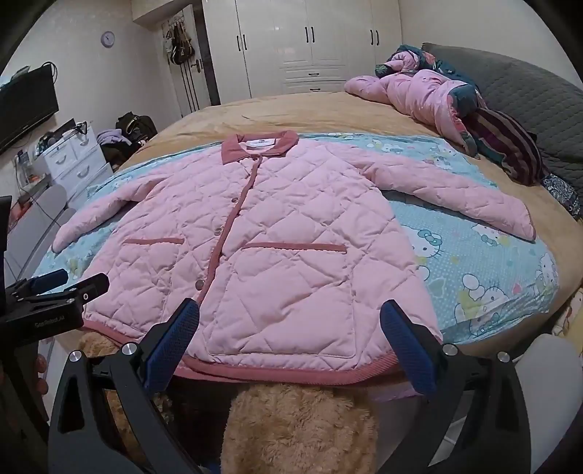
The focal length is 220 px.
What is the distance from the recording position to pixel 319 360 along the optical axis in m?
0.162

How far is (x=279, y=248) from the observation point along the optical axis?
0.292 meters

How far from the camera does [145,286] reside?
0.862ft

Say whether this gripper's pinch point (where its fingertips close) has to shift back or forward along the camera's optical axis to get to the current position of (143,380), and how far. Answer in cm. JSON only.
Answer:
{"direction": "back", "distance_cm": 7.5}

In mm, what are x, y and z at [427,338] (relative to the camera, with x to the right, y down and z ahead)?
(54, 39, 70)

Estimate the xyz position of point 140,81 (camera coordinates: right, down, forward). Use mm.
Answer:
(-1957, -2056, 1855)

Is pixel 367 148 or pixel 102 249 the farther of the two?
pixel 367 148

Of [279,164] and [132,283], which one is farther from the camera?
[279,164]

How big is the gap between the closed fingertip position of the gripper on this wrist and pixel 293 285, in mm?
109

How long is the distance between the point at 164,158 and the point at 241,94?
7.046 ft

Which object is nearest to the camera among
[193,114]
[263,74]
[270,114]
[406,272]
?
[406,272]

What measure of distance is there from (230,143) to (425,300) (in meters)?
0.629

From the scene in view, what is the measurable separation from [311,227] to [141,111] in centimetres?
307.5

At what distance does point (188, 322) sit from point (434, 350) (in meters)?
0.109

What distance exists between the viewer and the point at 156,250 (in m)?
0.308

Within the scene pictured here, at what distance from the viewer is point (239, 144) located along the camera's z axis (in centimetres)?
63.3

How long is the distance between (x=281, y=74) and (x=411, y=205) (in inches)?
102.83

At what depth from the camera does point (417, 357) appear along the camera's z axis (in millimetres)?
67

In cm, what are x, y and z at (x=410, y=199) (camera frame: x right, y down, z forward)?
(23.7, -7.9, 39.0)

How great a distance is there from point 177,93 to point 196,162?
3.186m

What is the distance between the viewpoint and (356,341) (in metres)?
0.166

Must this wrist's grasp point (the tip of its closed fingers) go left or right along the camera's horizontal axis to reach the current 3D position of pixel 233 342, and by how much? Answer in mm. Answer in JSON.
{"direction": "left", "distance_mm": 54}

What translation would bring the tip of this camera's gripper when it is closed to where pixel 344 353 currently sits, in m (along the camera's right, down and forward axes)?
(0.043, 0.055, 0.030)

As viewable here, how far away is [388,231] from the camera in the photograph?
28.1 cm

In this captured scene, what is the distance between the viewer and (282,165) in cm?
49.5

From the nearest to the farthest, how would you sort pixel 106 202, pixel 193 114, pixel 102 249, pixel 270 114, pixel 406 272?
1. pixel 406 272
2. pixel 102 249
3. pixel 106 202
4. pixel 270 114
5. pixel 193 114
